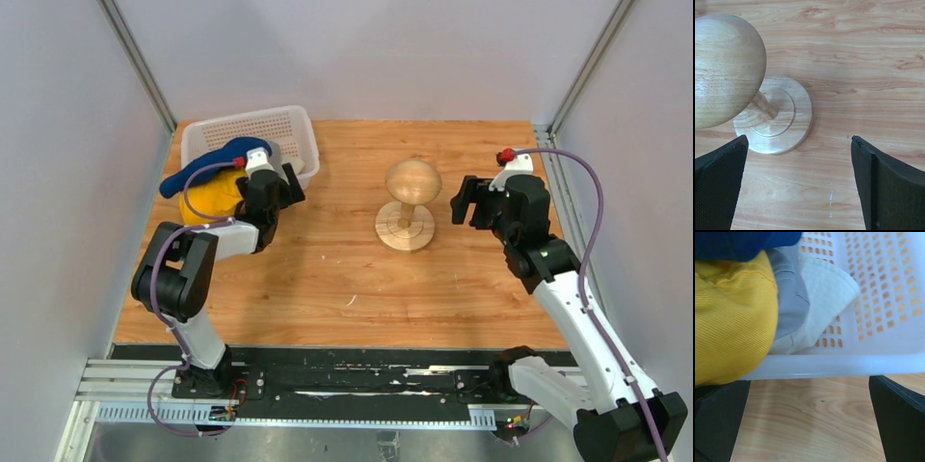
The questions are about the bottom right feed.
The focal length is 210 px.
Question: Checking: how far is the basket at pixel (x=900, y=304) from my camera right now?
[a] 106 mm [b] 64 mm [c] 175 mm
Answer: c

Question: closer one? the point at (x=891, y=284) / the point at (x=736, y=334)
[a] the point at (x=891, y=284) [b] the point at (x=736, y=334)
Answer: b

Question: If I'm looking through this camera, how far away is the point at (x=705, y=331)?
[a] 77 mm [b] 53 mm
Answer: a

Question: what is distance of the point at (x=709, y=279) to the camera
[a] 96 mm [b] 27 mm [c] 51 mm
Answer: a

Question: How far away from the viewer does the point at (x=713, y=435) sit?
[a] 95 mm [b] 52 mm [c] 16 mm [d] 28 mm
Answer: a

